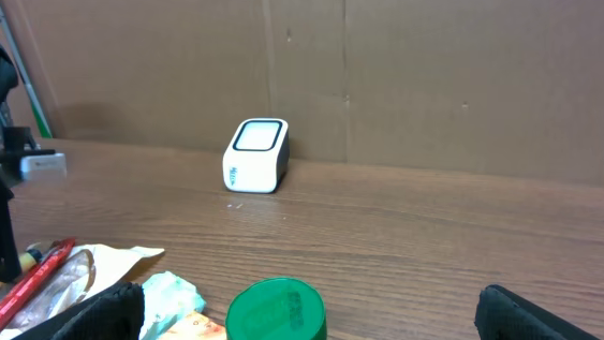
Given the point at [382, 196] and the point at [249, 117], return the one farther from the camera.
the point at [249, 117]
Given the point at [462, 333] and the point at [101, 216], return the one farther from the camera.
the point at [101, 216]
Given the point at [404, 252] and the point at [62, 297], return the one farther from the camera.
the point at [404, 252]
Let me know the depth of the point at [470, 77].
roughly 52.5cm
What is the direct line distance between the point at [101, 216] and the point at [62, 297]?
roughly 21.0cm
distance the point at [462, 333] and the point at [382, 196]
roughly 25.4cm
